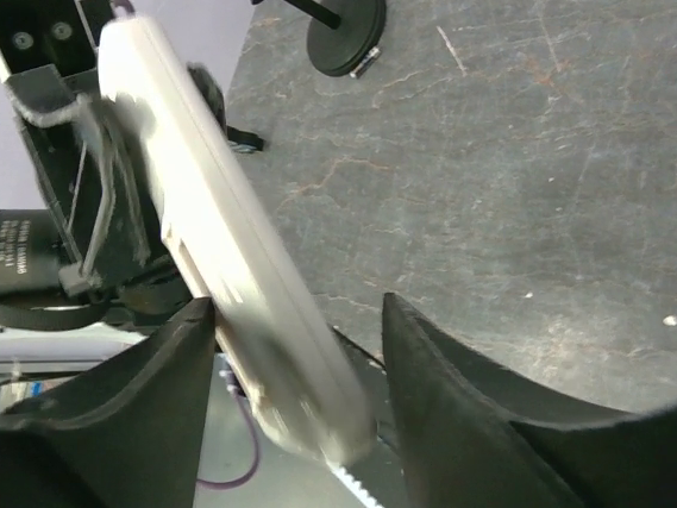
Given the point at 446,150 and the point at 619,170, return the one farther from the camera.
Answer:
the point at 446,150
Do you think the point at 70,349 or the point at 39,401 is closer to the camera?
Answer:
the point at 39,401
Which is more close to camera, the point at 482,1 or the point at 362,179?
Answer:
the point at 482,1
